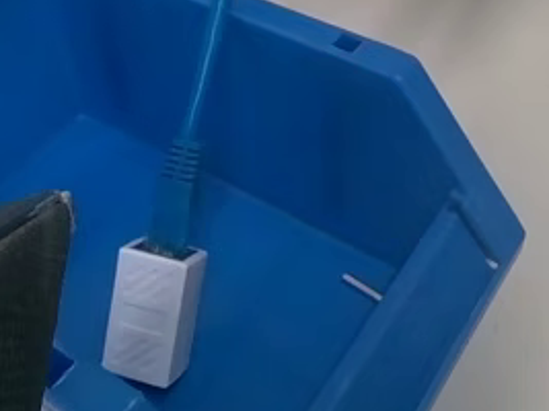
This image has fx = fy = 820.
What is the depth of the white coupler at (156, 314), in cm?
21.5
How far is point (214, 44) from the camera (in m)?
0.216
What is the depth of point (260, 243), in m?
0.249
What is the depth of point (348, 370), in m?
0.169
